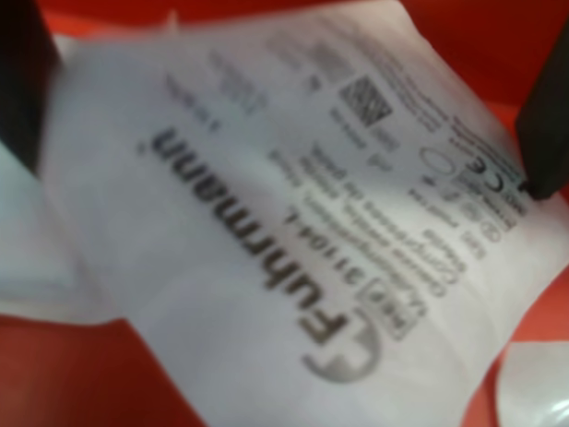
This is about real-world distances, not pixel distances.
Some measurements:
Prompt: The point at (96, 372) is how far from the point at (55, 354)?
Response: 9 mm

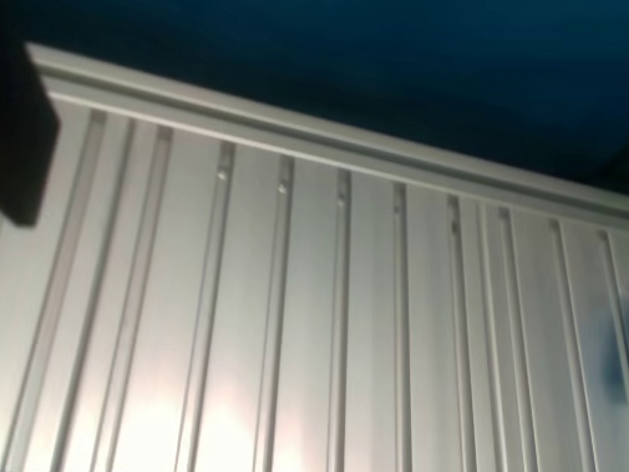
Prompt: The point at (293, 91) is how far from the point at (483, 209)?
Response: 182 mm

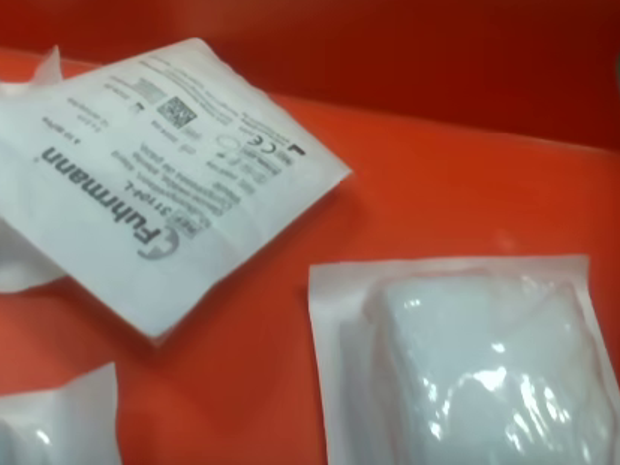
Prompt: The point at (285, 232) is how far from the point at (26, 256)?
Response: 69 mm

